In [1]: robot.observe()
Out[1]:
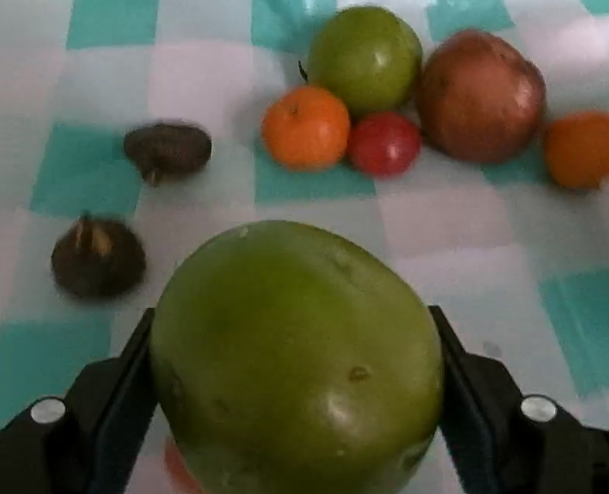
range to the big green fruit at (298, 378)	3.0 inches
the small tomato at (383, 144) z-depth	8.0 inches
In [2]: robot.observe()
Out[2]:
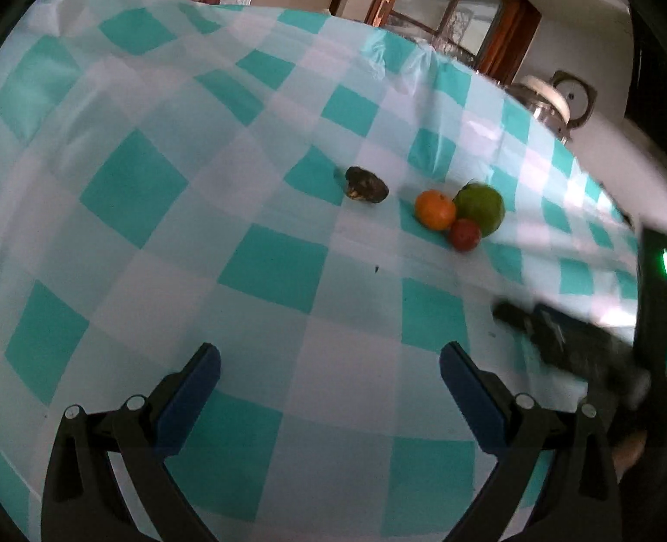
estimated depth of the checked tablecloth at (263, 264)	6.3 inches
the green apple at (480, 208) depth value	9.3 inches
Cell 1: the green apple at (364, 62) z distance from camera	8.1 inches
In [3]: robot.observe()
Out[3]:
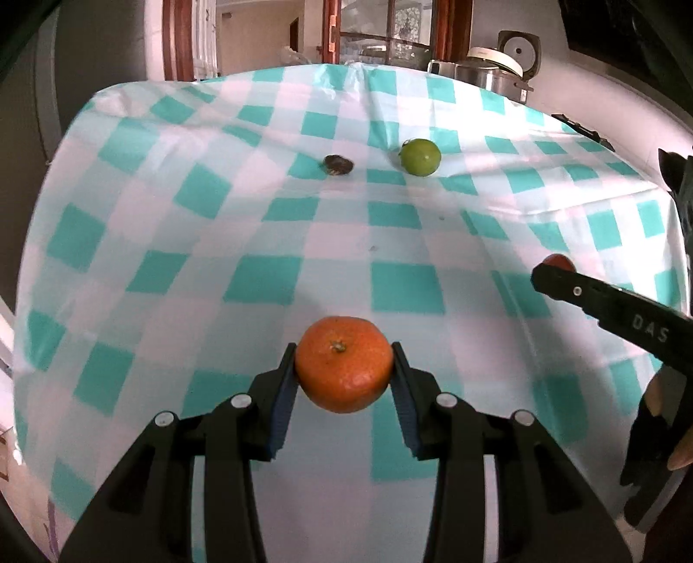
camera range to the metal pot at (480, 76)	27.5 inches
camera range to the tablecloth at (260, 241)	9.5 inches
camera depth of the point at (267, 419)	2.8 inches
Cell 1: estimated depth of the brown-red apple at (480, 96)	7.3 inches
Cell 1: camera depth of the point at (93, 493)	2.6 inches
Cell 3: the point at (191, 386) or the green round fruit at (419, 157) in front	The point at (191, 386)
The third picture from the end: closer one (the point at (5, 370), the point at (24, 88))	The point at (5, 370)
